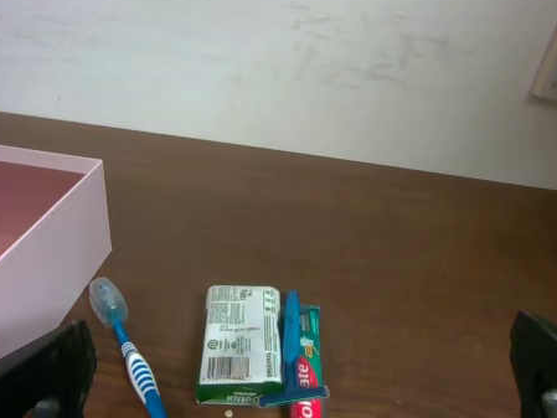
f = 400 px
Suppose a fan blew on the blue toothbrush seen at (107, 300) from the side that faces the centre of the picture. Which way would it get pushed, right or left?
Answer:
left
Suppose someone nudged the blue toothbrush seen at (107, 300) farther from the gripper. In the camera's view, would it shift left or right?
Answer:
left
